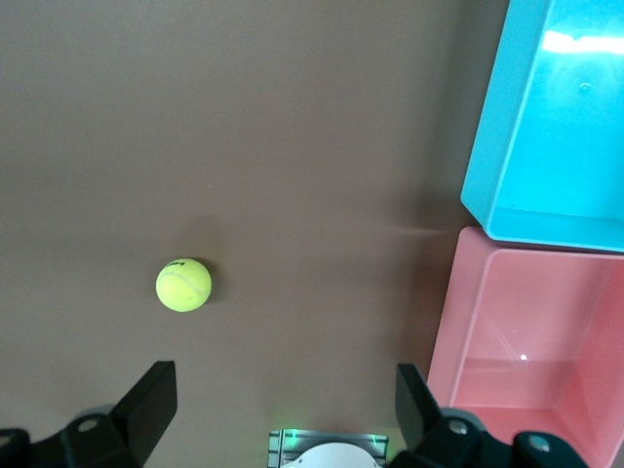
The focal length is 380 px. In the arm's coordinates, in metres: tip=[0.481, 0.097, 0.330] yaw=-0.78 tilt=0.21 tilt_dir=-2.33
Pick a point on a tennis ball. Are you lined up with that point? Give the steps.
Tennis ball: pixel (185, 282)
Going straight down, the gripper lands at: (301, 198)
Gap right in the picture ≈ -0.143 m
Gap up in the picture ≈ -0.092 m
Picture right, in the arm's axes = (cos(yaw), sin(yaw)) = (cos(-0.78), sin(-0.78)) = (0.711, -0.703)
Picture up, in the arm's axes = (-sin(yaw), cos(yaw)) = (0.703, 0.711)
Move = gap right · picture right + gap up · picture up = -0.143 · (0.711, -0.703) + (-0.092) · (0.703, 0.711) = (-0.166, 0.035) m
Goal = tip + move = (0.481, 0.097) + (-0.166, 0.035) = (0.315, 0.132) m
Length of the move = √((-0.166)² + 0.035²) = 0.170 m
Lined up (within 0.02 m)? 0.170 ≥ 0.02, so no
